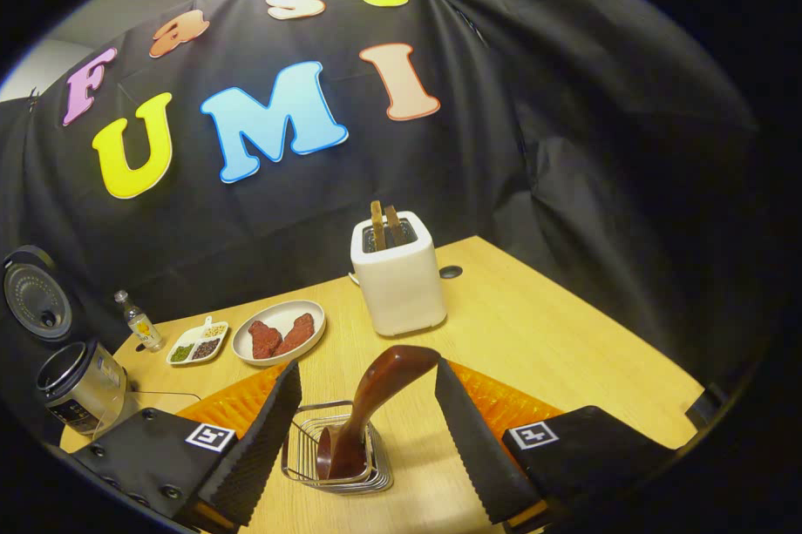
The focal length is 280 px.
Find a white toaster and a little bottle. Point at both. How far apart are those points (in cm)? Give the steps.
White toaster: at (398, 273), depth ~ 37.5 cm
Little bottle: at (138, 326), depth ~ 51.2 cm
Offset across the image ~ 67.2 cm
Depth offset = 51.2 - 37.5 = 13.7 cm
Total distance = sqrt(offset across the image**2 + depth offset**2) = sqrt(67.2**2 + 13.7**2) = 68.6 cm
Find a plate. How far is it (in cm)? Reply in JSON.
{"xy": [282, 314], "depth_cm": 58.1}
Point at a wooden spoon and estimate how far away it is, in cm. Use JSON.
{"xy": [365, 404], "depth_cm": 13.3}
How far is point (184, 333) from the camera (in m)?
0.601
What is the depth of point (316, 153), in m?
0.698
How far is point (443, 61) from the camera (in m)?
0.652
